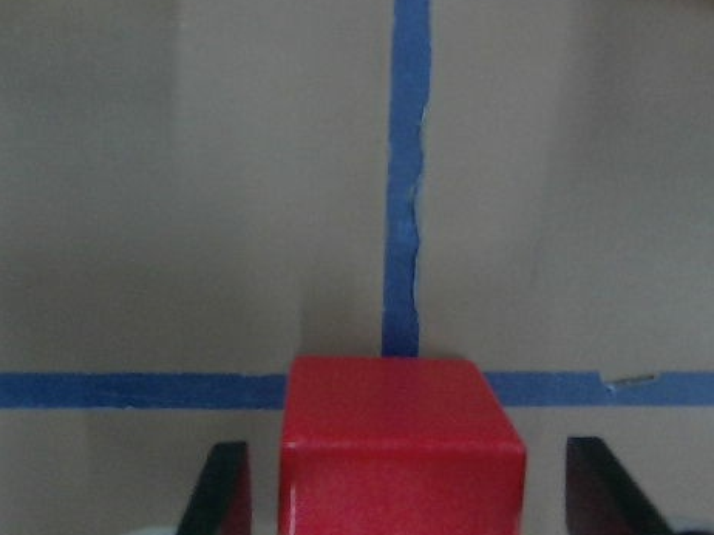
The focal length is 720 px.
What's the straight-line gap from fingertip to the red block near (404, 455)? 0.021 meters.
